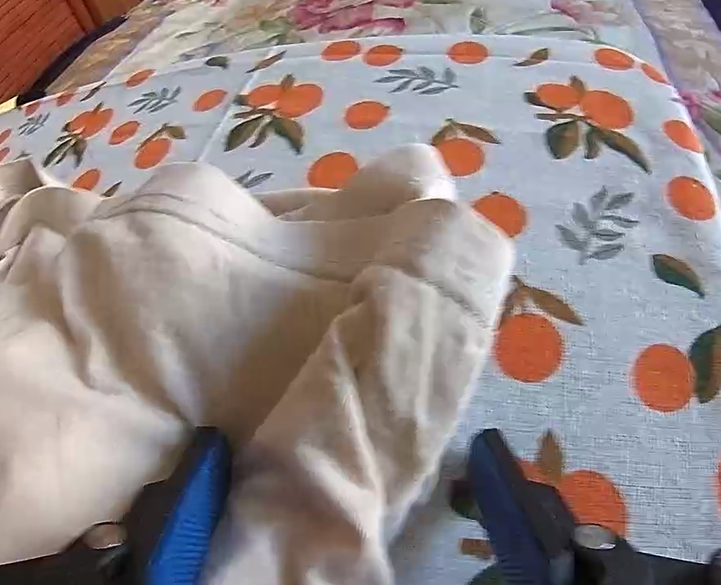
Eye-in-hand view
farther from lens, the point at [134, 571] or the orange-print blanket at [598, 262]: the orange-print blanket at [598, 262]
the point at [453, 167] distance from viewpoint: 180 millimeters
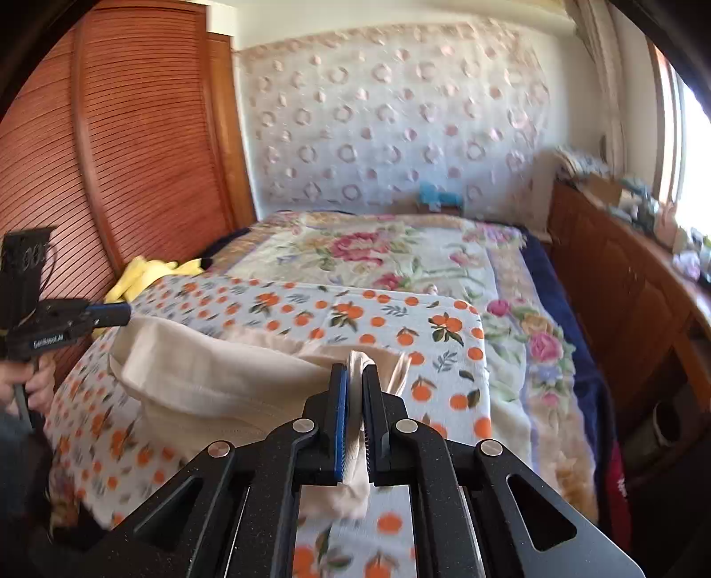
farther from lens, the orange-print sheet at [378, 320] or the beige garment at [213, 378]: the orange-print sheet
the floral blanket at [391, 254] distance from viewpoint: 1055 millimeters
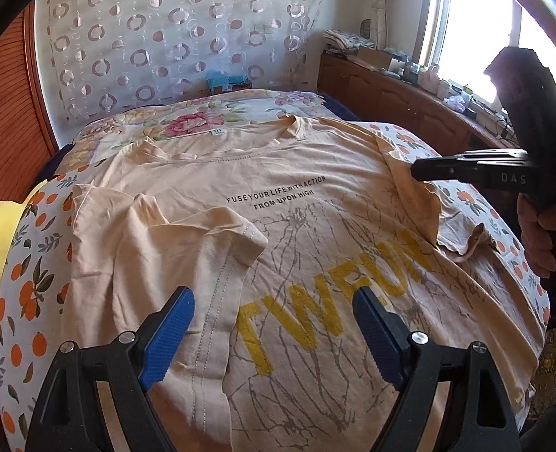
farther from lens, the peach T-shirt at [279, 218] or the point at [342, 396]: the peach T-shirt at [279, 218]
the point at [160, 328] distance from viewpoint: 75 millimeters
